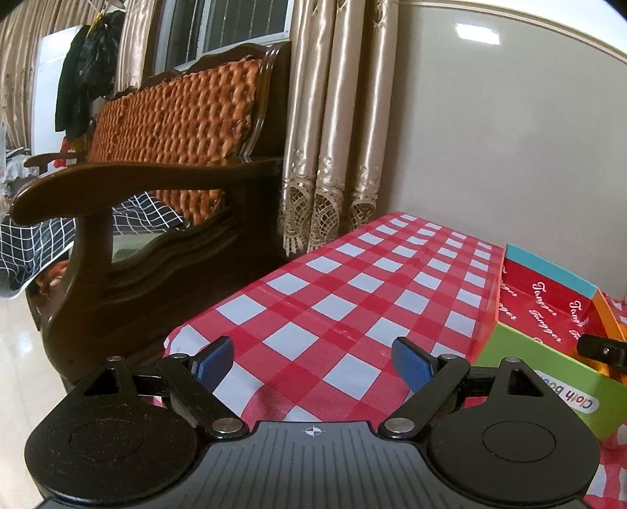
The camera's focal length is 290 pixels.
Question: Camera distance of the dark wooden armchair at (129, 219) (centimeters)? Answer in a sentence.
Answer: The depth is 65.5cm.

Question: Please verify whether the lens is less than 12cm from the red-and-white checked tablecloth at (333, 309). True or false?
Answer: False.

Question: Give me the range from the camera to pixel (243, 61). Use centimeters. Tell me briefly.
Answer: Roughly 62.5cm.

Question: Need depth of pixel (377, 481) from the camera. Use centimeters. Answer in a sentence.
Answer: That's 4.4cm.

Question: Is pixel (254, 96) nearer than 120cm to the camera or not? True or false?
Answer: True.

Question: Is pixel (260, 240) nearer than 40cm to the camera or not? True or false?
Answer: False.

